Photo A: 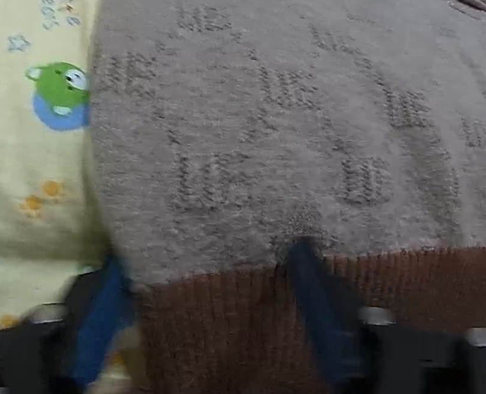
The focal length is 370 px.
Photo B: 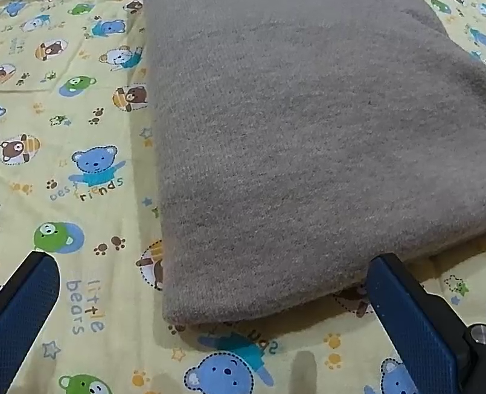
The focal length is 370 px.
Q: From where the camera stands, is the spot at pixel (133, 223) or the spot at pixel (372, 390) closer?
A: the spot at pixel (372, 390)
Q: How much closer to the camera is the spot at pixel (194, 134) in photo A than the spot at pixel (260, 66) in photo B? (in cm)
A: 5.9 centimeters
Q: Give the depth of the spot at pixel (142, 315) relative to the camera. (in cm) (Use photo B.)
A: 16.1 centimeters
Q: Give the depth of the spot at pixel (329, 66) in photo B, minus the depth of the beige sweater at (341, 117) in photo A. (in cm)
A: 3.6 centimeters
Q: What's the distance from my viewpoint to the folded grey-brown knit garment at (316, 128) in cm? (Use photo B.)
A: 16.6 centimeters
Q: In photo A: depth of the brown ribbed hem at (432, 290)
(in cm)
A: 14.1 centimeters
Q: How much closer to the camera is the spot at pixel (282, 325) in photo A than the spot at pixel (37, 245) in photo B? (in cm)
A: 5.5 centimeters
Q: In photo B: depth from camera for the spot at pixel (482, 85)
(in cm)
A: 18.8 centimeters
